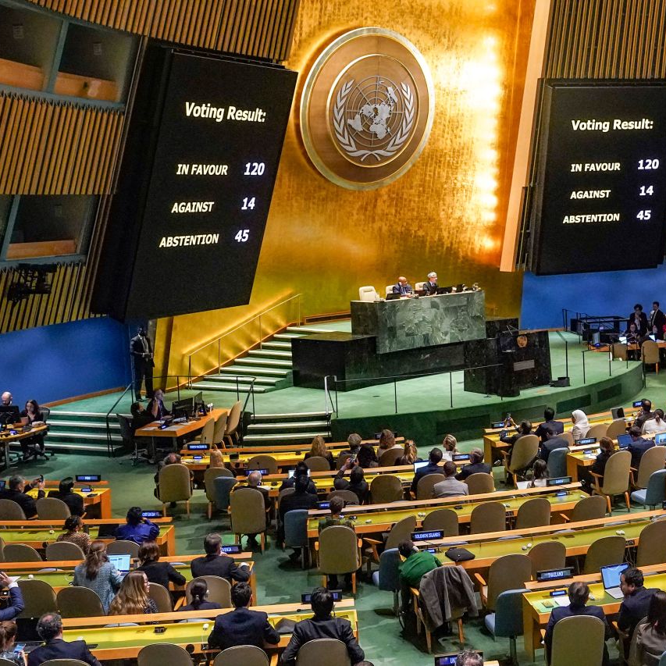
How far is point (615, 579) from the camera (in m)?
8.695
